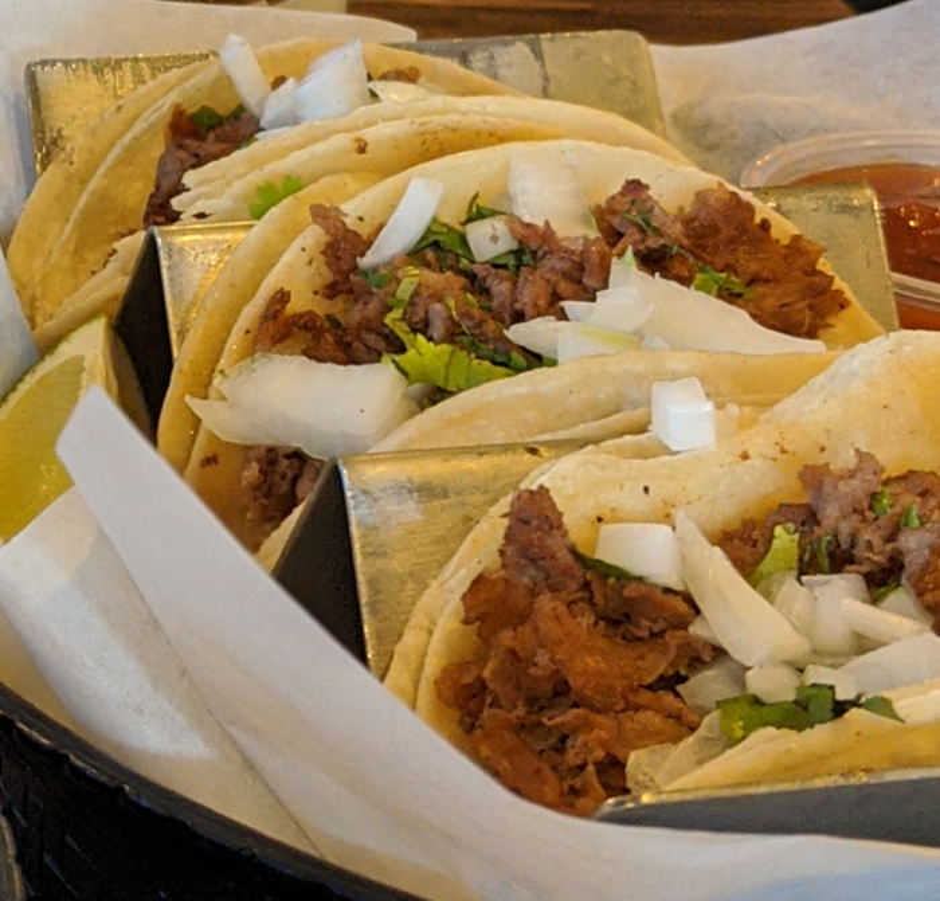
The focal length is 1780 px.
The distance between the lens and the taco @ (502,292) is 30.3 centimeters.
From the image, the width of the gold taco holder @ (450,489) is estimated at 9.6 centimeters.
The gold taco holder @ (450,489) is at a depth of 26.1 centimeters.
The estimate for the length of the gold taco holder @ (450,489) is 16.6 centimeters.
Tip to tip, the diced onion piece @ (308,404) measures about 3.8 centimeters.
